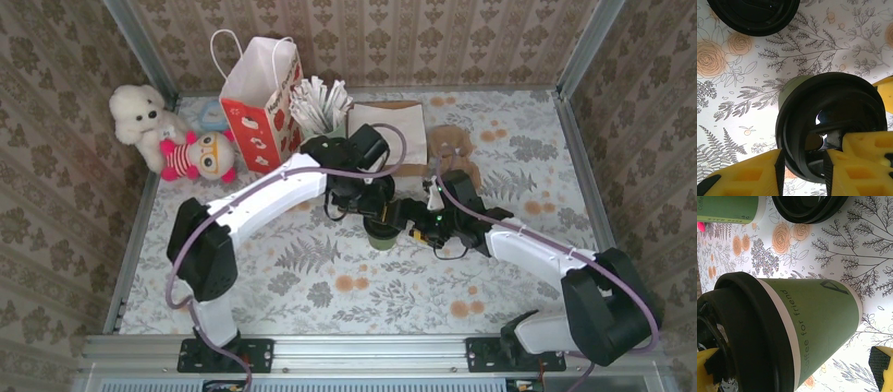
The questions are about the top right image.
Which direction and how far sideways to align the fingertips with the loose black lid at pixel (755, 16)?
53 mm left
